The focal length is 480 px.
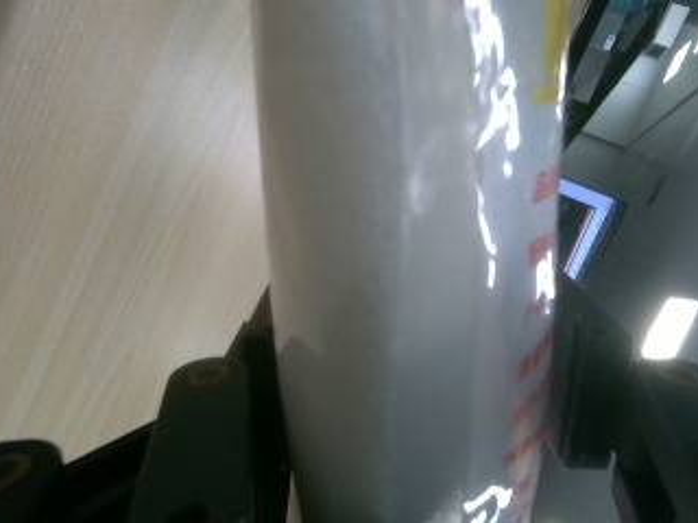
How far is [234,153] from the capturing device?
29.2 centimetres

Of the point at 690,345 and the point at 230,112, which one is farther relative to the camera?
the point at 690,345

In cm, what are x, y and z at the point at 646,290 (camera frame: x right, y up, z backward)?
(243.9, -24.1, -375.8)

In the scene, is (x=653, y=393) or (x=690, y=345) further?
(x=690, y=345)

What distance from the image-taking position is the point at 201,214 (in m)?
0.289

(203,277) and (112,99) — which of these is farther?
(203,277)

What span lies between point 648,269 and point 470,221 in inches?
177.33

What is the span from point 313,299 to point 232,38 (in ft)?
0.714

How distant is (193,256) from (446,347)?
26.6 centimetres

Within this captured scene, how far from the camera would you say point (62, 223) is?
7.78 inches

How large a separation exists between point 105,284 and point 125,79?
0.102m

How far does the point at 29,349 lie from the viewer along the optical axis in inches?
8.39

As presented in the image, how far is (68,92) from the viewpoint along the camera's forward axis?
17.3 cm

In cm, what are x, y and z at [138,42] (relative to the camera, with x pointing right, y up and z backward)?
(-8.3, 8.7, -19.0)

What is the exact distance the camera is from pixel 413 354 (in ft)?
0.203

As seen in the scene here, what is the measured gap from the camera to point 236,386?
2.85 inches

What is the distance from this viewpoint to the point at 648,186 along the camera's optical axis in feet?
13.509

